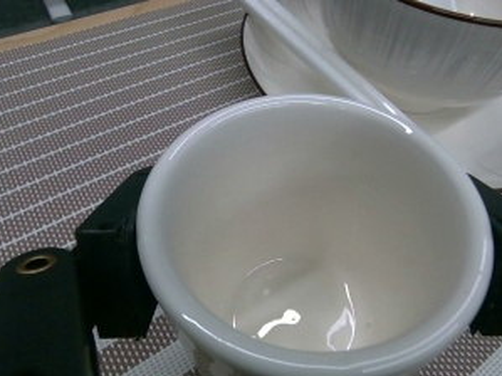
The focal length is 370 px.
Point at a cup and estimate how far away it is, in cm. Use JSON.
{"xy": [316, 244], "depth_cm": 12.6}
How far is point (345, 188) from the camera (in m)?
0.105
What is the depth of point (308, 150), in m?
0.100
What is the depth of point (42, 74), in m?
0.203
